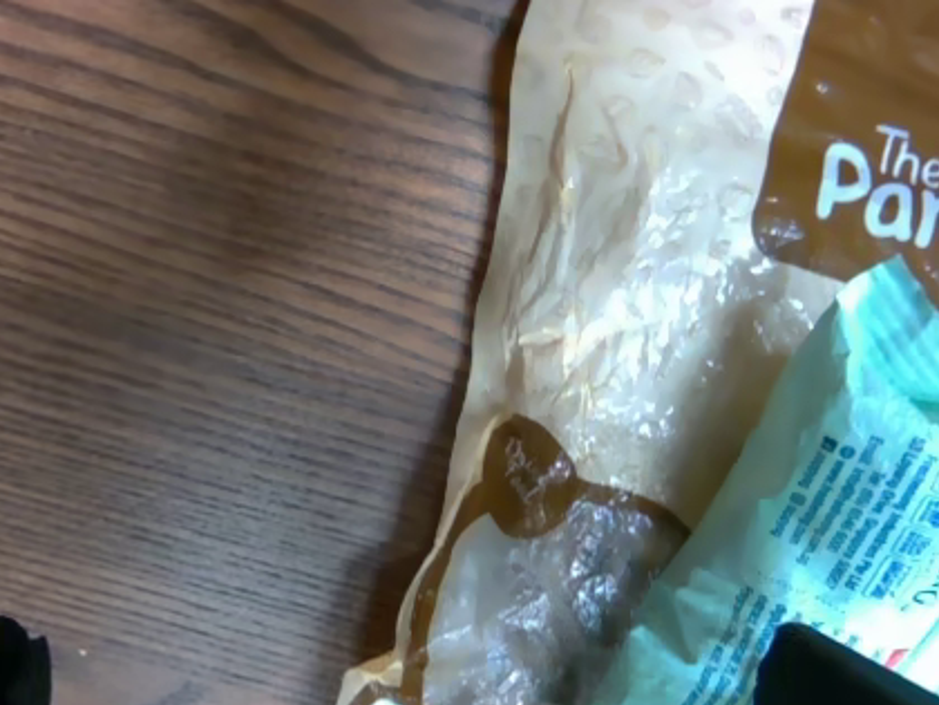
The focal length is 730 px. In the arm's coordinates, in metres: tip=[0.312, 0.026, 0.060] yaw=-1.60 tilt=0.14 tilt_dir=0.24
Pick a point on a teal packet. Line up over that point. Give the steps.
Teal packet: at (895, 515)
Going straight down, the gripper lands at: (391, 456)
Error right in the image ≈ 0.066 m
Error up in the image ≈ 0.019 m (measured in the arm's xy plane; from this camera angle, the point appears below the landing spot)
Image right, in the arm's axes = (cos(yaw), sin(yaw)) = (cos(-1.60), sin(-1.60)) = (-0.029, -1.000)
Image up, in the arm's axes = (-sin(yaw), cos(yaw)) = (1.000, -0.029)
Move = error right * image right + error up * image up = 0.066 * (-0.029, -1.000) + 0.019 * (1.000, -0.029) = (0.017, -0.067) m
New position = tip + move = (0.312, 0.026) + (0.017, -0.067) = (0.329, -0.041) m
Distance to move = sqrt(0.017^2 + (-0.067)^2) = 0.069 m
Lined up already (within 0.02 m)? 0.069 >= 0.02, so no
